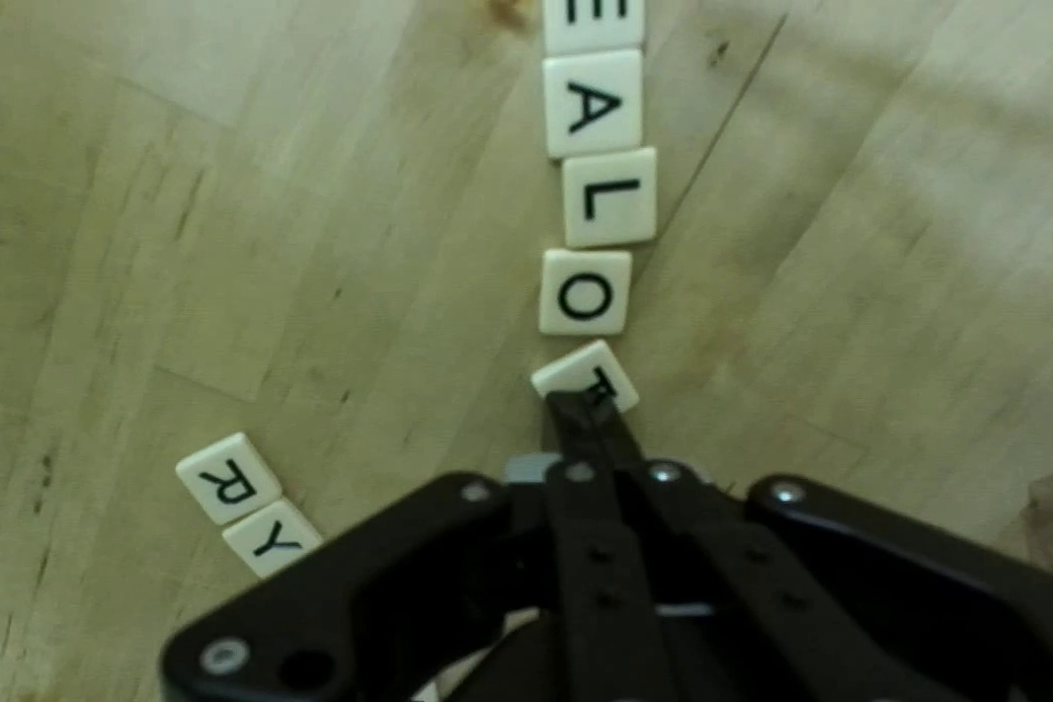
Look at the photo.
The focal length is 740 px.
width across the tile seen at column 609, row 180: 19 millimetres
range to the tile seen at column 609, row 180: 152 millimetres
